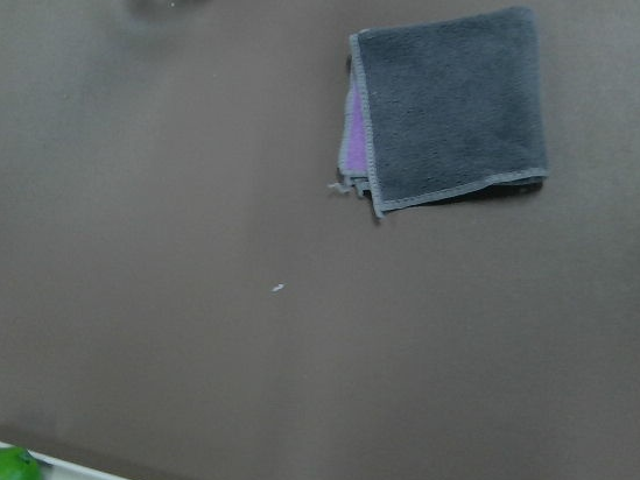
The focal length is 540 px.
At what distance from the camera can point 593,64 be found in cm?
34.5

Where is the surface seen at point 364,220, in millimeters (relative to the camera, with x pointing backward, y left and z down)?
(-359, -30, -13)

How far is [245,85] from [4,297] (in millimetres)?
254

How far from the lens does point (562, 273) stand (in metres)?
0.32

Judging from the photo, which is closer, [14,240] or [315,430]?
[315,430]

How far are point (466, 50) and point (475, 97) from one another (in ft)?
0.12

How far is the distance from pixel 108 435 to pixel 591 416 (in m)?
0.31

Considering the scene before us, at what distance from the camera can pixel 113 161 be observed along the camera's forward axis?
1.414 feet

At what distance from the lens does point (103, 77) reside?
45.7 cm

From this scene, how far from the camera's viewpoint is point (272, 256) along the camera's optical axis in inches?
14.61

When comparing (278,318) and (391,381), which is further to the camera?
(278,318)

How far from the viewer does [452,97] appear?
0.36 metres

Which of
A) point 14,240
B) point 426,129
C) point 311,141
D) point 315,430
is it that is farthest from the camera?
point 14,240

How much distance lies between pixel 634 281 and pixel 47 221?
1.378 ft

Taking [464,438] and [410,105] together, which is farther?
[410,105]

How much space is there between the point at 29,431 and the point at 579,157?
41.9 cm

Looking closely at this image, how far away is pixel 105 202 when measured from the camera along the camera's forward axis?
42.3cm

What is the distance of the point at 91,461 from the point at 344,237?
23.2 cm

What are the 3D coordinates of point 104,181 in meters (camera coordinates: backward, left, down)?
(-0.428, 0.172, -0.047)

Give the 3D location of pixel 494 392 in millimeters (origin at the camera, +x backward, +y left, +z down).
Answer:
(-311, -101, 88)

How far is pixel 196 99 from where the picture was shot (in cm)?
42.5

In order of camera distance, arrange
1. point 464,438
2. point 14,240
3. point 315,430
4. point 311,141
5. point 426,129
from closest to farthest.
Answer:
point 464,438, point 315,430, point 426,129, point 311,141, point 14,240

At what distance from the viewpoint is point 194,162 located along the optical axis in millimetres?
409
